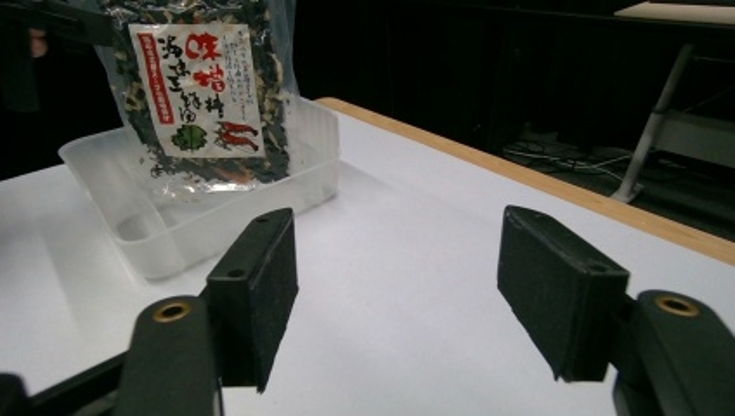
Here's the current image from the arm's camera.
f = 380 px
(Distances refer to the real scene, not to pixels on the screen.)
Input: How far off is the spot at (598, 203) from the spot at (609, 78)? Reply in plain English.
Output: The Euclidean distance from the spot at (609, 78) to the spot at (598, 203) measures 1.783 metres.
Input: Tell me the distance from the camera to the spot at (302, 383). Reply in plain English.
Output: The distance from the camera to the spot at (302, 383) is 0.244 metres.
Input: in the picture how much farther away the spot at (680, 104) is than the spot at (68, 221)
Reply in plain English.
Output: The spot at (680, 104) is more remote from the camera than the spot at (68, 221) by 1.074 metres.
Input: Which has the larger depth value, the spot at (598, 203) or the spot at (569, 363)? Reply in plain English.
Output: Depth comparison of the spot at (598, 203) and the spot at (569, 363): the farther is the spot at (598, 203).
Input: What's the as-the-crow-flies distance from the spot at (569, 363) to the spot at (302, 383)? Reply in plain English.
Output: The real-world distance between the spot at (569, 363) and the spot at (302, 383) is approximately 0.208 metres.
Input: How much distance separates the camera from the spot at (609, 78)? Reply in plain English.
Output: The range from the camera to the spot at (609, 78) is 1.822 metres.
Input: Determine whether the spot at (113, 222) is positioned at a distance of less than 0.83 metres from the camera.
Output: yes
